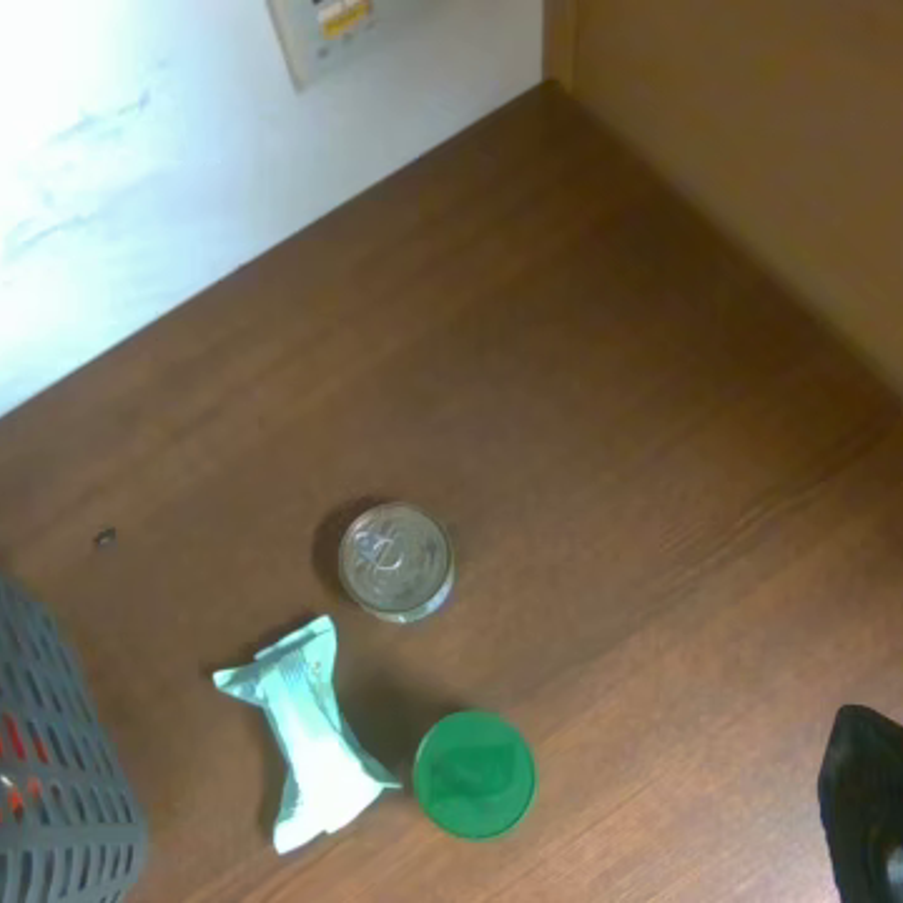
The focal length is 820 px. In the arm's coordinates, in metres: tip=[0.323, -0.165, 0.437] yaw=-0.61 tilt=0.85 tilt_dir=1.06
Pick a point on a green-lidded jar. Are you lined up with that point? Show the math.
Green-lidded jar: pixel (472, 763)
Where the gripper would land if it went straight down: (489, 793)
Gap right in the picture ≈ -0.009 m
Gap up in the picture ≈ 0.015 m
Picture right, in the arm's axes = (cos(yaw), sin(yaw)) = (cos(-0.61), sin(-0.61)) = (0.820, -0.573)
Picture up, in the arm's axes = (-sin(yaw), cos(yaw)) = (0.573, 0.820)
Move = gap right × picture right + gap up × picture up = -0.009 × (0.820, -0.573) + 0.015 × (0.573, 0.820) = (0.001, 0.017) m
New position = tip + move = (0.323, -0.165) + (0.001, 0.017) = (0.324, -0.148) m
Distance to move = √(0.001² + 0.017²) = 0.017 m
Lined up (within 0.02 m)? 0.017 < 0.02, so yes
